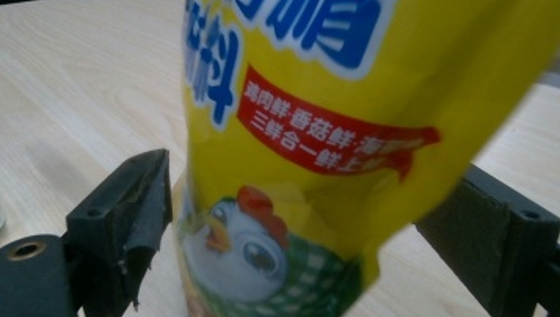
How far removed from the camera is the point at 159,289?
0.159 m

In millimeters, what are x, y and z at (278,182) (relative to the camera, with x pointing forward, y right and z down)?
(71, 0, 5)

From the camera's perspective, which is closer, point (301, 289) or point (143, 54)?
point (301, 289)

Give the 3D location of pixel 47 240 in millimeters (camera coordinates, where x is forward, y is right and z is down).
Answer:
(60, -43, 15)

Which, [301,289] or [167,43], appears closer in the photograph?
[301,289]

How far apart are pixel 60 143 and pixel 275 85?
24.1cm

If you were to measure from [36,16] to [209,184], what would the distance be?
516 mm

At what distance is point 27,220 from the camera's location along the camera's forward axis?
0.183 meters

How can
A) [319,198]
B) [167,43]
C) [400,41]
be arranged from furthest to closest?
[167,43] > [319,198] > [400,41]

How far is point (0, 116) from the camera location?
260mm

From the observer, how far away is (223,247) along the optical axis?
9.1cm

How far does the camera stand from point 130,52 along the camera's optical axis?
1.191ft

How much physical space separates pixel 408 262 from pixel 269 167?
14.0 cm

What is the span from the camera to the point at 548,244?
0.224 ft

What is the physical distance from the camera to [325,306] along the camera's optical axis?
95 mm

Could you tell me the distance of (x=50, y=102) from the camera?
279mm

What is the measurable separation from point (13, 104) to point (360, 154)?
32.5cm
